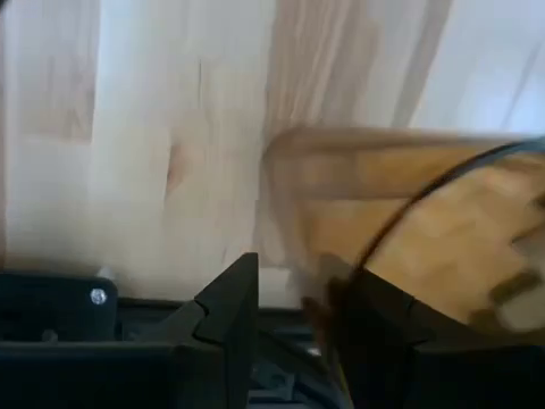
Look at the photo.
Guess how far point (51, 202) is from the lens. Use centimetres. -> ~20.5 cm
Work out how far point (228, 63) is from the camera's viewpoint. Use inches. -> ~8.1 in
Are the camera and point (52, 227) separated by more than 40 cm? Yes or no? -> No
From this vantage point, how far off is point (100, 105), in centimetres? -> ~19.6 cm
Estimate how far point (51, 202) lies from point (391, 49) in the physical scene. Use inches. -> ~8.6 in
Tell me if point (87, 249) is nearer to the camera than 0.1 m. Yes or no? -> No
